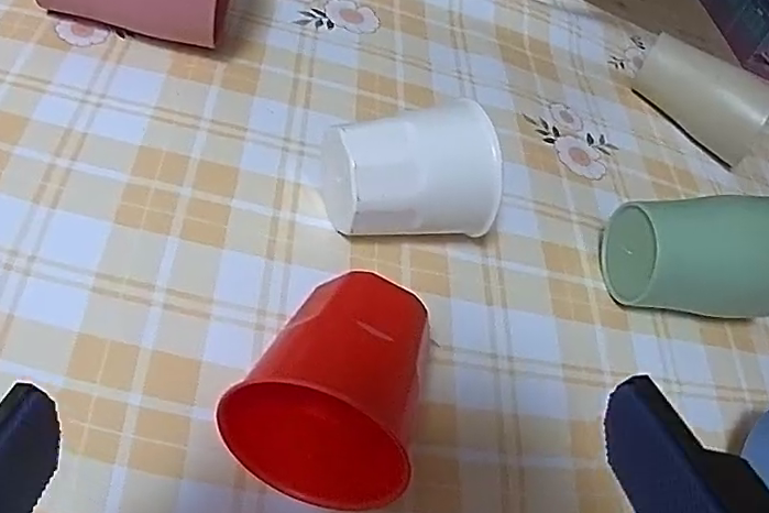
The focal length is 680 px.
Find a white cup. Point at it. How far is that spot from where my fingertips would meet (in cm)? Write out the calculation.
Where the fingertips would meet: at (326, 366), depth ~ 13.1 cm
White cup: at (427, 171), depth ~ 28.2 cm
Ahead = object depth - fingertip depth = 28.2 - 13.1 = 15.1 cm
Right of the fingertips ~ 4.2 cm
Down from the fingertips ~ -4.3 cm
Distance = sqrt(ahead**2 + right**2 + down**2) = sqrt(15.1**2 + 4.2**2 + (-4.3)**2) = 16.3 cm
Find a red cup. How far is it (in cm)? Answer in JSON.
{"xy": [322, 419], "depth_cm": 23.5}
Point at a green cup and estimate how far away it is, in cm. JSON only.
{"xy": [726, 255], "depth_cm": 30.1}
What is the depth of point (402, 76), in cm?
40.7
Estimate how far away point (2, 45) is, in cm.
32.9
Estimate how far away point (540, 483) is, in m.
0.25
